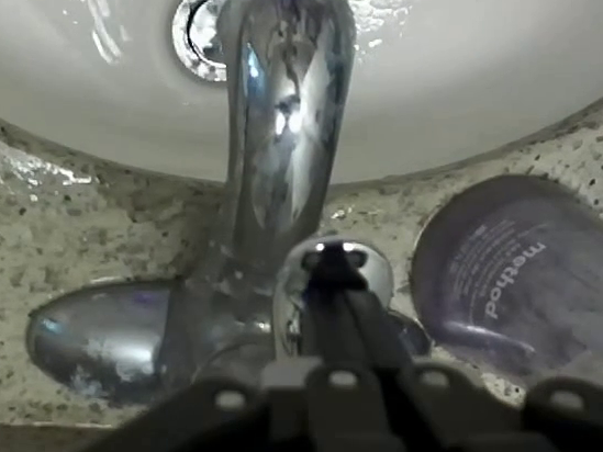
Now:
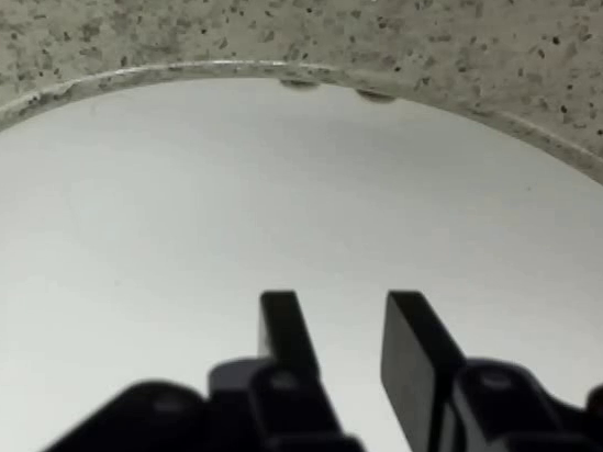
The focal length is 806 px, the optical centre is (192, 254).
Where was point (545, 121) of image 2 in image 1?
out of view
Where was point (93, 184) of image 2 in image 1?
out of view
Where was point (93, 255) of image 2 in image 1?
out of view
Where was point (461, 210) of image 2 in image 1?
out of view
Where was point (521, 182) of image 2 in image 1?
out of view
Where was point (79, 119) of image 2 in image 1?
out of view
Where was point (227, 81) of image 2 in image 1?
out of view
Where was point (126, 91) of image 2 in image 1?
out of view
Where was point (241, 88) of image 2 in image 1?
out of view
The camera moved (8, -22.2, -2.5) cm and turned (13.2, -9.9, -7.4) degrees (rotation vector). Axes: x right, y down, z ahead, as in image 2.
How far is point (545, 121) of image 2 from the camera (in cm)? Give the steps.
Same point in image 1: out of view, so can't triangulate
Estimated depth ≈ 29.5 cm
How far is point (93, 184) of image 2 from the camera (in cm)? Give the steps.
Same point in image 1: out of view, so can't triangulate
Estimated depth ≈ 32.1 cm
